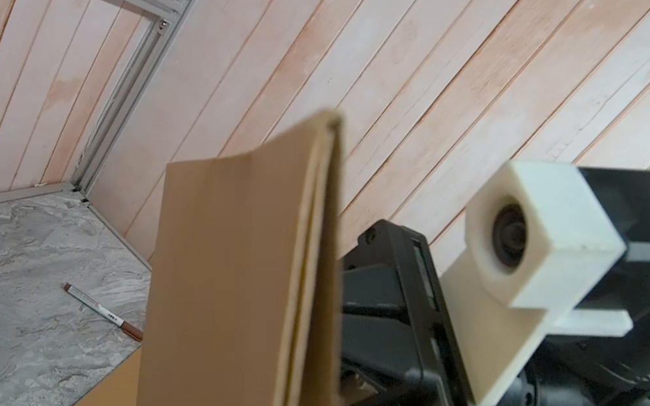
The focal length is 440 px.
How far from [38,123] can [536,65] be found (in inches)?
30.35

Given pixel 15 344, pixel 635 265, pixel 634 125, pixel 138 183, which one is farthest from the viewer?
pixel 138 183

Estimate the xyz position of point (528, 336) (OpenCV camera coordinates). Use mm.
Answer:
(67, 43, 165)

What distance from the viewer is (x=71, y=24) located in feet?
1.919

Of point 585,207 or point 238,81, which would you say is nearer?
point 585,207

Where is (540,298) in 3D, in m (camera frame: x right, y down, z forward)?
(0.066, 0.029, 0.154)

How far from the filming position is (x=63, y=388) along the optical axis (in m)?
0.474

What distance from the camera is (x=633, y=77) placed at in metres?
0.696

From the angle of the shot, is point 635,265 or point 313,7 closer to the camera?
point 635,265

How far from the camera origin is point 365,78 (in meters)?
0.743

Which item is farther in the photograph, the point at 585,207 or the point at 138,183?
the point at 138,183

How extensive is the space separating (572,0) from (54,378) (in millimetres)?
837

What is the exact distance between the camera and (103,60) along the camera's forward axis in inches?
27.18

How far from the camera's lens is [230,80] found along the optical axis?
2.516 feet

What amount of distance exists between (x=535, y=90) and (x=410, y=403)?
2.125 feet

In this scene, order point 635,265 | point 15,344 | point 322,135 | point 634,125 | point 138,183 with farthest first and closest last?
point 138,183 → point 634,125 → point 15,344 → point 635,265 → point 322,135

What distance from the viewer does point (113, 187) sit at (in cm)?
81.9

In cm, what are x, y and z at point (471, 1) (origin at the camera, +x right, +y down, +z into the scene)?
(20.9, -28.1, 70.8)

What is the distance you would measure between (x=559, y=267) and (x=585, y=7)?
26.52 inches

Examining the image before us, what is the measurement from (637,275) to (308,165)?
0.126 metres

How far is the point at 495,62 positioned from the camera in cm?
71.6

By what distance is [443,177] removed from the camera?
75.1cm

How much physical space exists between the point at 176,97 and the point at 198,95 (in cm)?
4.4
